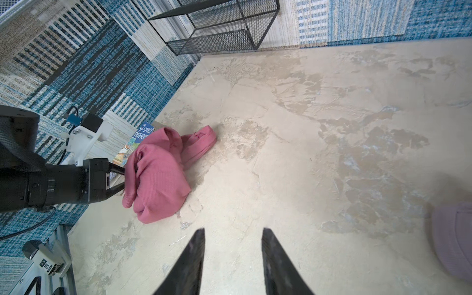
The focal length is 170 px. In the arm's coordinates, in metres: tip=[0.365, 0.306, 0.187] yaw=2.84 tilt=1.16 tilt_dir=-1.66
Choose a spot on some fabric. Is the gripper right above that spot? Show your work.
Fabric: at (158, 179)
Where the gripper would land: (289, 261)
Gap right in the picture ≈ -0.197 m
Gap up in the picture ≈ 0.121 m
Picture right, in the arm's axes = (cos(yaw), sin(yaw)) = (cos(2.84), sin(2.84)) = (-0.955, 0.297)
Picture up, in the arm's axes = (-sin(yaw), cos(yaw)) = (-0.297, -0.955)
Move = gap right * picture right + gap up * picture up = -0.197 * (-0.955, 0.297) + 0.121 * (-0.297, -0.955) = (0.152, -0.174) m
New position = tip + move = (0.365, 0.306) + (0.152, -0.174) = (0.517, 0.132) m
Length of the move = sqrt(0.152^2 + (-0.174)^2) = 0.231 m
Lined up (within 0.02 m)? 0.231 >= 0.02, so no
